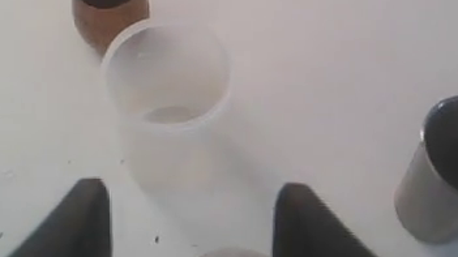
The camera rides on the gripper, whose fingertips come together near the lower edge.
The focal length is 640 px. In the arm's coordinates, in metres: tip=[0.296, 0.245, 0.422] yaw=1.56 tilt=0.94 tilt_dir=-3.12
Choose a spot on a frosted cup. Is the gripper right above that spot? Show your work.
Frosted cup: at (166, 73)
Going straight down, the gripper lands: below the picture
Gap right in the picture ≈ -0.026 m
Gap up in the picture ≈ 0.275 m
Picture right, in the arm's axes = (cos(yaw), sin(yaw)) = (cos(1.56), sin(1.56)) = (0.011, 1.000)
Picture up, in the arm's axes = (-sin(yaw), cos(yaw)) = (-1.000, 0.011)
Move = gap right * picture right + gap up * picture up = -0.026 * (0.011, 1.000) + 0.275 * (-1.000, 0.011) = (-0.275, -0.023) m
Target = tip + move = (0.296, 0.245) + (-0.275, -0.023) = (0.021, 0.222) m
Length of the move = sqrt((-0.275)^2 + (-0.023)^2) = 0.276 m
Lined up (within 0.02 m)? 0.276 >= 0.02, so no
